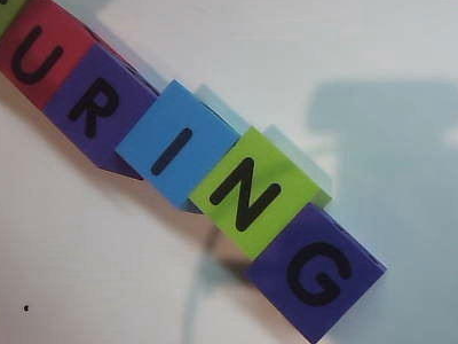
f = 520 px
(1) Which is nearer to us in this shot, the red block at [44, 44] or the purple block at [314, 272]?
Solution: the purple block
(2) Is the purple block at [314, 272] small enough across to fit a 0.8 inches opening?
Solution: no
